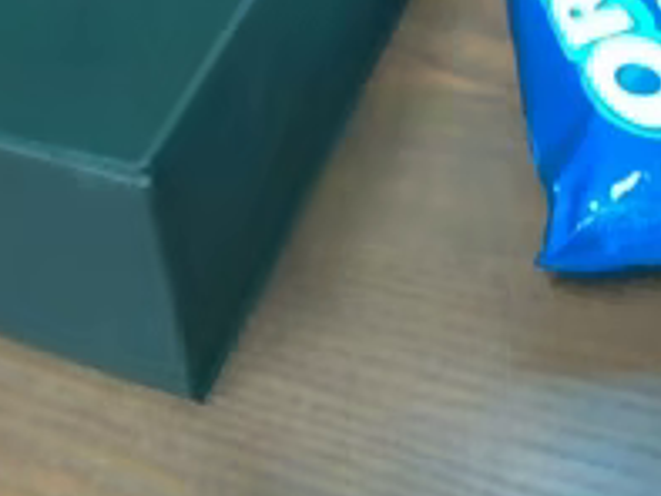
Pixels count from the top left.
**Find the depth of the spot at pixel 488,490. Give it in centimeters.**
24.5 cm.

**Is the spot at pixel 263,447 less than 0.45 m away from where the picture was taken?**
Yes.

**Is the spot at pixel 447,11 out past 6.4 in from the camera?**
Yes.

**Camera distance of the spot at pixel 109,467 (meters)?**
0.248 m.

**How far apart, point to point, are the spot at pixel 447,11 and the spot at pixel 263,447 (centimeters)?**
16.2 cm.

